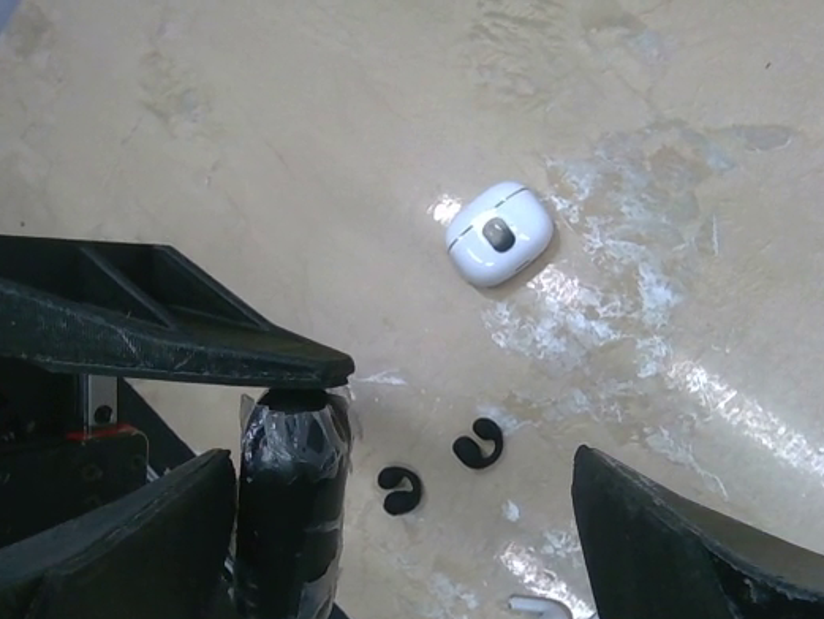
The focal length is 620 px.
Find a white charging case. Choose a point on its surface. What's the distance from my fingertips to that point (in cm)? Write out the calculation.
Where the fingertips would meet: pixel (402, 461), depth ≈ 14.9 cm
White charging case: pixel (502, 230), depth ≈ 31.7 cm
Forward = object depth − fingertip depth = 31.7 − 14.9 = 16.8 cm
Right of the fingertips ≈ 4.9 cm
Down from the fingertips ≈ -9.7 cm
Total distance = √(forward² + right² + down²) = √(16.8² + 4.9² + (-9.7)²) = 20.0 cm
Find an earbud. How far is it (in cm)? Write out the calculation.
Location: (467, 448)
Edge pixels: (463, 463), (499, 428)
Span in the image = √((499 − 463)² + (463 − 428)²) = 50 px
Actual span ≈ 2.6 cm
Distance from the camera = focal length × actual span ÷ span in the image = 620 × 2.6 ÷ 50 = 32.2 cm
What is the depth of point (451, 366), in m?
0.34
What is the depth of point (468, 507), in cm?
33.2
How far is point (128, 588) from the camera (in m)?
0.09
